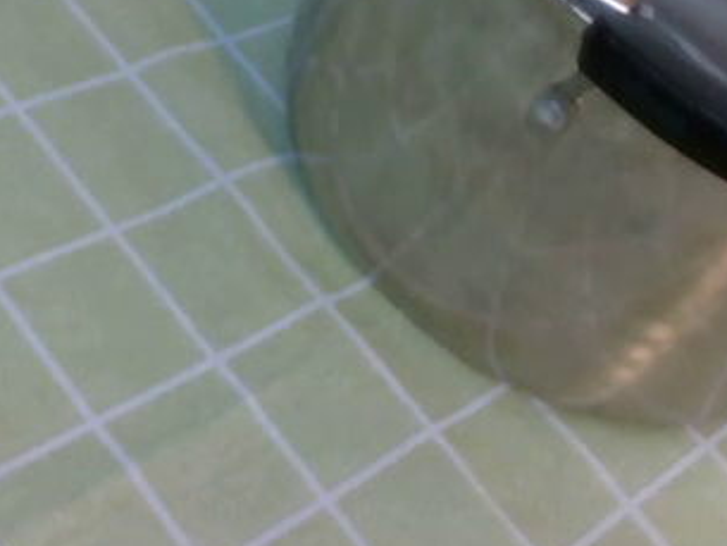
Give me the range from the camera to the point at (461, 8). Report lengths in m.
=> It's 0.351 m away.
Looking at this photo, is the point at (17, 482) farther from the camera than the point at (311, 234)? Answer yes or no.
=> no
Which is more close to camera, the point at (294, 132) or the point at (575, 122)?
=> The point at (575, 122) is closest.
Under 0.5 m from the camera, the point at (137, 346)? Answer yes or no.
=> yes
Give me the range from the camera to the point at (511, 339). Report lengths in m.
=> 0.408 m.
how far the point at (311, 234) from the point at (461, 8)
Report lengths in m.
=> Somewhere around 0.106 m.
